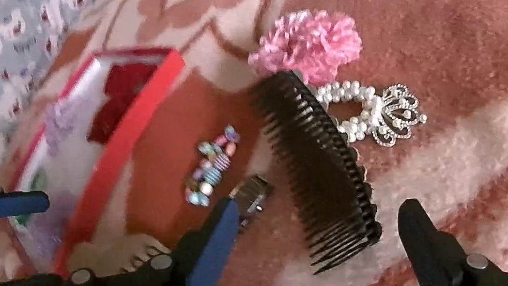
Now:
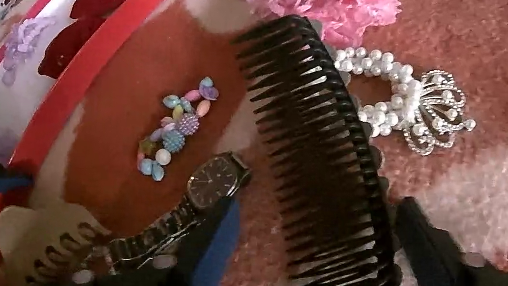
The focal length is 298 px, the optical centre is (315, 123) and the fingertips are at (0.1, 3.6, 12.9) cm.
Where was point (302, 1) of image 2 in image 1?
[288, 57]
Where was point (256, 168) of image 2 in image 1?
[275, 180]
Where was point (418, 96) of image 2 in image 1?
[379, 107]
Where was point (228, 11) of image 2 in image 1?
[236, 73]
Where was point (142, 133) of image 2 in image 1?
[185, 174]
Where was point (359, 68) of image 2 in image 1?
[336, 97]
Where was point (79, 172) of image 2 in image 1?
[138, 211]
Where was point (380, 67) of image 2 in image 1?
[351, 93]
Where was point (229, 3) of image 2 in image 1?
[236, 66]
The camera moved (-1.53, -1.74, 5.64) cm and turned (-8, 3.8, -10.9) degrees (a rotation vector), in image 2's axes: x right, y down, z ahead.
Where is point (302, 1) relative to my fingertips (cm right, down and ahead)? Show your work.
In image 1: (288, 57)
Lens distortion: small
With the camera's turn undone = (288, 57) rotated by (8, -3.8, 10.9) degrees = (284, 5)
Disparity in x = 284 - 302 = -18 px
Pixels from centre = 284 - 315 = -31 px
Depth = (focal length * move right - pixels from centre * move ahead) / disparity = (298 * (-1.53) - (-31) * 5.64) / (-18) = (-455.94 - (-174.84)) / (-18) = -281.1 / (-18) = 15.6 cm
Right of the camera: about -0.7 cm
Down from the camera: about -6.8 cm
Offset = (right, down, depth) - fingertips = (-0.7, -6.8, 15.6) - (0.1, 3.6, 12.9) = (-0.8, -10.4, 2.7) cm
Between the fingers? no
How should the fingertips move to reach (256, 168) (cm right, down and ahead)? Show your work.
In image 1: (275, 180)
Lens distortion: small
With the camera's turn undone = (275, 180) rotated by (8, -3.8, 10.9) degrees = (249, 128)
Disparity in y = 128 - 168 = -40 px
Pixels from centre = 128 - 123 = 5 px
Depth = (focal length * move down - pixels from centre * move ahead) / disparity = (298 * (-1.74) - 5 * 5.64) / (-40) = (-518.52 - 28.2) / (-40) = -546.72 / (-40) = 13.7 cm
Right of the camera = (x - centre x) * depth / focal length = (256 - 315) * 13.7 / 298 = -2.7 cm
Down from the camera = (y - centre y) * depth / focal length = (168 - 123) * 13.7 / 298 = 2.1 cm
Offset = (right, down, depth) - fingertips = (-2.7, 2.1, 13.7) - (0.1, 3.6, 12.9) = (-2.8, -1.5, 0.8) cm
Between the fingers? maybe
